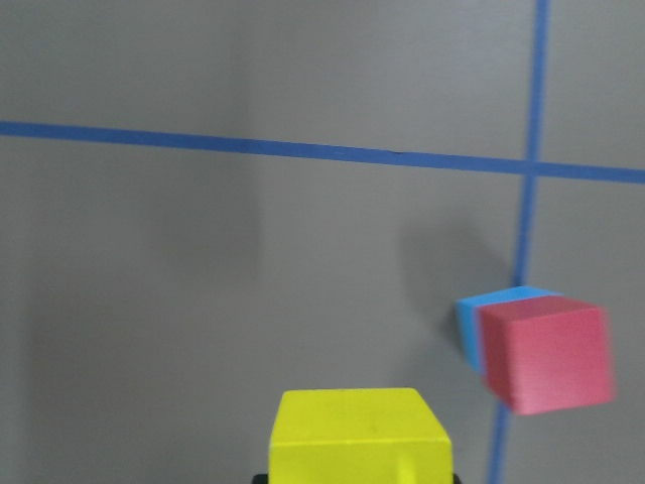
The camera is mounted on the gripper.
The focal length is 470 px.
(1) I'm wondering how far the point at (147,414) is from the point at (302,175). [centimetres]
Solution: approximately 20.1 centimetres
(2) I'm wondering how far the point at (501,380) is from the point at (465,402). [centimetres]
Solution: approximately 7.5 centimetres
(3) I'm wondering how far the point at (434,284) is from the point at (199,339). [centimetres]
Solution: approximately 17.2 centimetres
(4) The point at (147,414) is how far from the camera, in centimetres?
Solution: approximately 33.0 centimetres
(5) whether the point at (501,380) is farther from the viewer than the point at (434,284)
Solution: no
